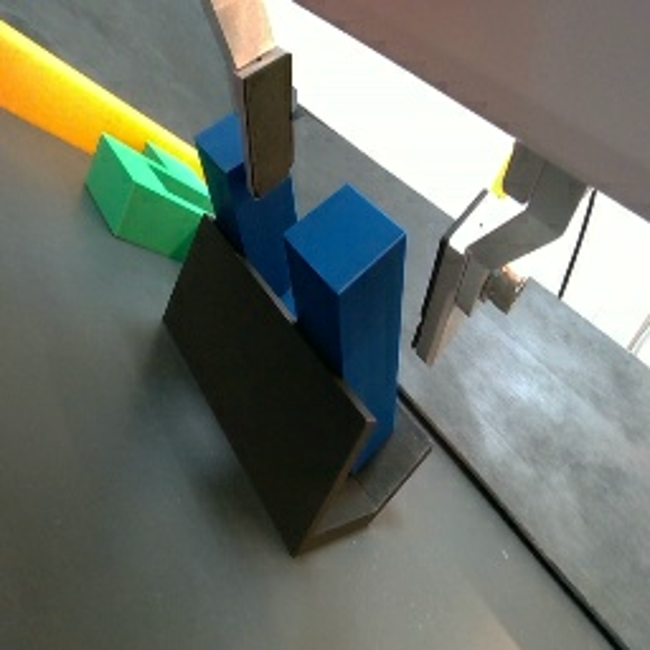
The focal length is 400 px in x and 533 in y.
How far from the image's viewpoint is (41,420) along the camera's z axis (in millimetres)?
121

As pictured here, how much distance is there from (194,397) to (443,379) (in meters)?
0.265

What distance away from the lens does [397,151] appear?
26.35 inches

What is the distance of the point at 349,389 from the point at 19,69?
0.301 meters

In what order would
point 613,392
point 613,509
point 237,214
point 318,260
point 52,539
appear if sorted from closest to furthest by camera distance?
1. point 52,539
2. point 318,260
3. point 237,214
4. point 613,509
5. point 613,392

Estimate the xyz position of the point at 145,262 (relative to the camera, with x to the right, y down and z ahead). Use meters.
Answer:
(-0.107, -0.031, 0.248)

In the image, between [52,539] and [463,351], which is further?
[463,351]

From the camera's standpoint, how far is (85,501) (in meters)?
0.110

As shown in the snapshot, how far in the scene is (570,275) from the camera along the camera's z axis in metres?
0.489

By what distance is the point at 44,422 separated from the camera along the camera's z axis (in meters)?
0.121

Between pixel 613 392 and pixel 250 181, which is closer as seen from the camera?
pixel 250 181

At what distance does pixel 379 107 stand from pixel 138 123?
18.22 inches

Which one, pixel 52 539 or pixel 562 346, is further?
pixel 562 346

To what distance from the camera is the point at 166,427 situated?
153mm

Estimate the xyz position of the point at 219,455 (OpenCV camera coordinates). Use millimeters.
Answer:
(-39, 39, 160)

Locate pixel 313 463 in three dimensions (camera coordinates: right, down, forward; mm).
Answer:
(-1, 37, 144)

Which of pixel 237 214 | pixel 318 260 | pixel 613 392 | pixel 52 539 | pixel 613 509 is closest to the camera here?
pixel 52 539

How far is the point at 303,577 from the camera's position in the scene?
0.141 meters

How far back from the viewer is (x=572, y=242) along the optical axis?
517 mm

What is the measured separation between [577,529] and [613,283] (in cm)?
27.6

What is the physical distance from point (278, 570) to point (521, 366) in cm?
32.4

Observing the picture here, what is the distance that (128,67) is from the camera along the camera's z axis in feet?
1.389

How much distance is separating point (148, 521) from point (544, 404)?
351 millimetres
